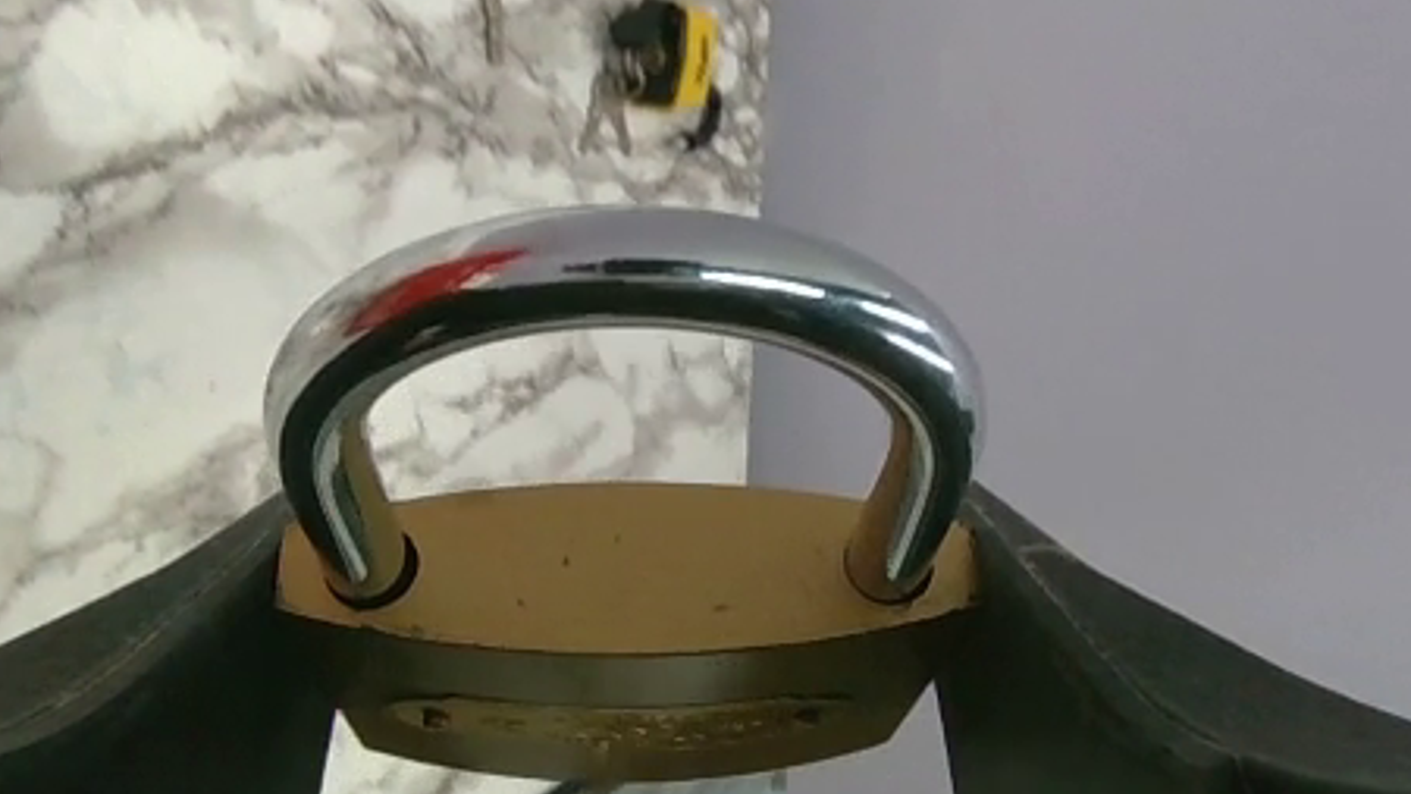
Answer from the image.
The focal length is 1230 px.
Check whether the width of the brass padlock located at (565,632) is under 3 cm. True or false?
false

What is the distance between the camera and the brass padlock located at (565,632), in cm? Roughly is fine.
11 cm from the camera.

